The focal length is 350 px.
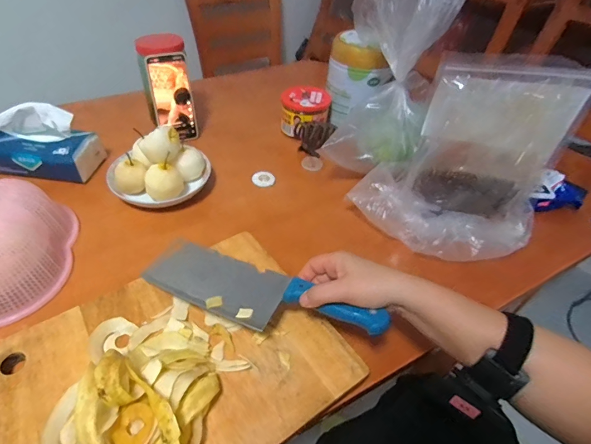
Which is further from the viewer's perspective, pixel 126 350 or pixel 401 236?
pixel 401 236

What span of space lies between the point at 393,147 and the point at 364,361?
0.353m

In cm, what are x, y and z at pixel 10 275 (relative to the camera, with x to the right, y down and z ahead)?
(-34.3, 6.5, 39.3)

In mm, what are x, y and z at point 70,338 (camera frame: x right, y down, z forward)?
(-253, 131, 374)

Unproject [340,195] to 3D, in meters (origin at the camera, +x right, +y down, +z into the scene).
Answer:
(0.075, -0.046, 0.626)

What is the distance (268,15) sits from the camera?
1434 mm

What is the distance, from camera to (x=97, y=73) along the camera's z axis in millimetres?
1451

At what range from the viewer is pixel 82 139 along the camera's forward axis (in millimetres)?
586

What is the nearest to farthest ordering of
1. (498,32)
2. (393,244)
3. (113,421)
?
(113,421) < (393,244) < (498,32)

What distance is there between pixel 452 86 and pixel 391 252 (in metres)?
0.240

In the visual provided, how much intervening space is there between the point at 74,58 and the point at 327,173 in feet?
4.445

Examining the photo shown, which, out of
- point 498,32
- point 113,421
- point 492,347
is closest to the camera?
point 113,421

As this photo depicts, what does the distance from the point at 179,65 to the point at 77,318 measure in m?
0.479

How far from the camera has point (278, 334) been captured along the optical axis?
0.406 m

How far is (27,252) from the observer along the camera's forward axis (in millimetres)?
405

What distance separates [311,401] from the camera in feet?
1.184

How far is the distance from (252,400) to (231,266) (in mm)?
151

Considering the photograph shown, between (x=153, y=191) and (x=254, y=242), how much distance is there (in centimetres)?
18.6

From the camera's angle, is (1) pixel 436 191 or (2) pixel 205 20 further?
(2) pixel 205 20

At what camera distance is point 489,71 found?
48.0 centimetres

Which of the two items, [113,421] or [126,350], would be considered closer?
[113,421]

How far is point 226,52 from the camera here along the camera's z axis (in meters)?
1.520

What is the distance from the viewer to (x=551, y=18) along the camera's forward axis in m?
1.063
